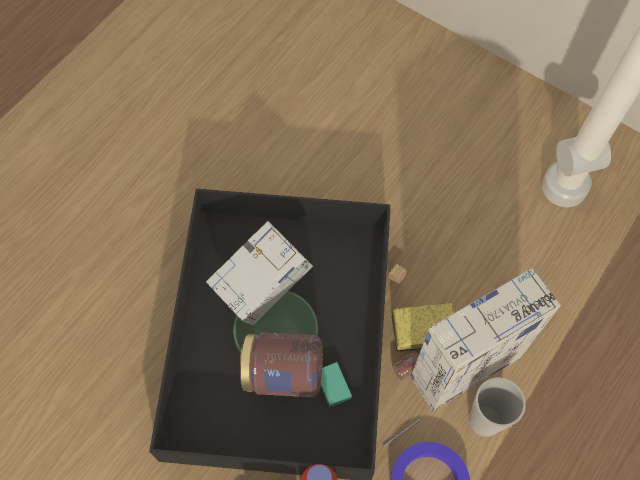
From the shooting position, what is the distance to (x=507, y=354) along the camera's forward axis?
1.115m

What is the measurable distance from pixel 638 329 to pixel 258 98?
1210mm

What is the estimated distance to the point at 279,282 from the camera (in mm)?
1144

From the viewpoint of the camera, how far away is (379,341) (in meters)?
1.154

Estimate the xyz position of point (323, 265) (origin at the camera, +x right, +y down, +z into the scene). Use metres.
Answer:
(0.005, 0.040, 1.277)

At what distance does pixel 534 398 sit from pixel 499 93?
0.875m

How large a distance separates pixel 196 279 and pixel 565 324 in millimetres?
570

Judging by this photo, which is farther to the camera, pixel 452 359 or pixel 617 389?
pixel 617 389

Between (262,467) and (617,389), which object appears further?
(617,389)

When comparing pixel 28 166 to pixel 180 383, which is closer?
pixel 180 383

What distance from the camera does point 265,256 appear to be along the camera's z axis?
1.156m

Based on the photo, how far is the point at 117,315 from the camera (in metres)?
1.244

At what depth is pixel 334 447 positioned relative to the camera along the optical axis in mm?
1158

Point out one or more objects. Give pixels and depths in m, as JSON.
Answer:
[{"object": "battery", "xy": [406, 364], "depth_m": 1.186}, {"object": "jar", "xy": [281, 364], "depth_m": 1.085}]

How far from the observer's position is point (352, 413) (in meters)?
1.179

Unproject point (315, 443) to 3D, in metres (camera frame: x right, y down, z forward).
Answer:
(-0.006, 0.289, 1.160)

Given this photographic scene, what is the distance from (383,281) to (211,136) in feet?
1.348

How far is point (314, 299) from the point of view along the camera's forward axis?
49.34 inches
